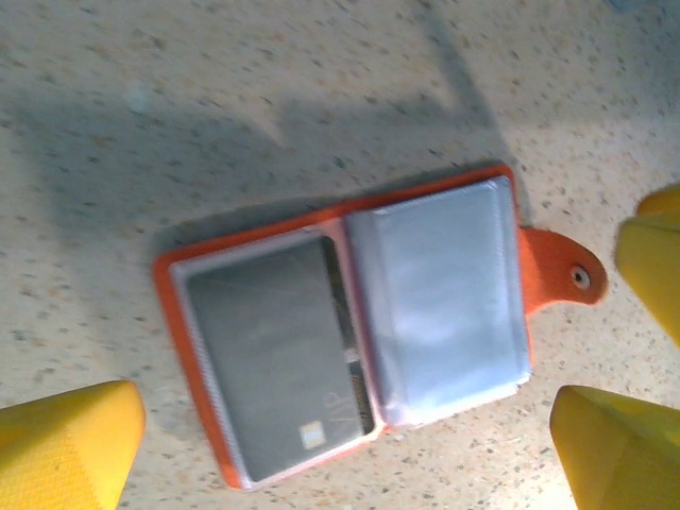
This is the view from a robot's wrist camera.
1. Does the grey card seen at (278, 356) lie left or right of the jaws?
Left.
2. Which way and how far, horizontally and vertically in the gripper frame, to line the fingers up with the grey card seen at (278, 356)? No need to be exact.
2 cm left and 3 cm down.
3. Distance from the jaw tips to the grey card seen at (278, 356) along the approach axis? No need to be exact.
5 cm.
